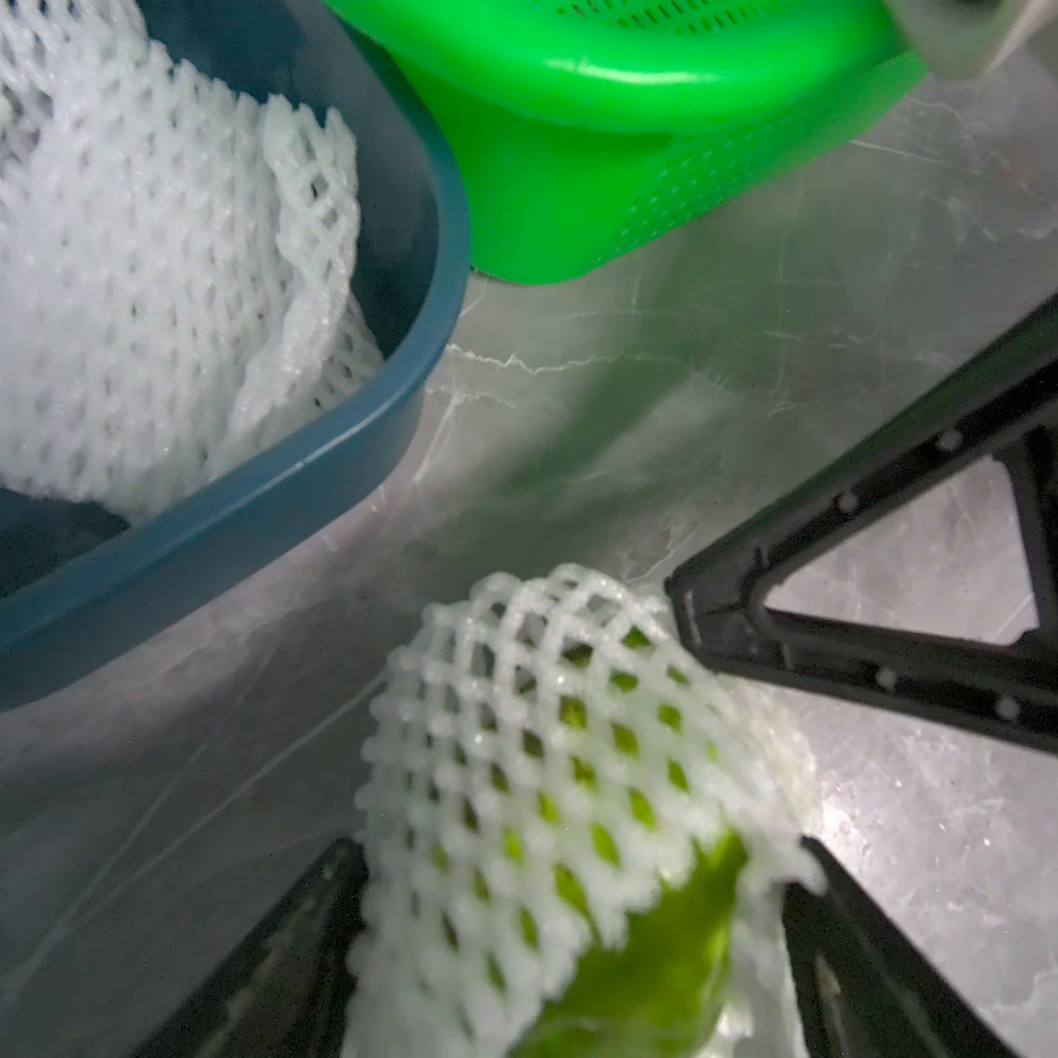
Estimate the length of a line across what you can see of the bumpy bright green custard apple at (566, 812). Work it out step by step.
Real span: about 6.6 cm
Opposite edges: (363, 812), (799, 812)
Span in the image = 799 - 363 = 436 px
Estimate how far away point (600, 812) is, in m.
0.081
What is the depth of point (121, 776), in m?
0.133
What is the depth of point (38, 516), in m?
0.138
